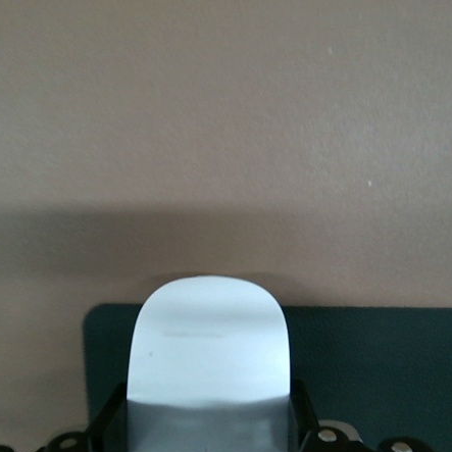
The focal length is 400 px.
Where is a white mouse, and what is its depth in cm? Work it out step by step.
Location: (209, 336)
Endpoints: (128, 383), (290, 383)
Apparent size = 290 - 128 = 162 px
True size ≈ 5.9 cm
Distance = focal length * true size / apparent size = 400 * 5.9 / 162 = 14.6 cm
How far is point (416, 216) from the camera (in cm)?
16.9
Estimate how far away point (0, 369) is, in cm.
18.2
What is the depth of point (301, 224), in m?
0.17
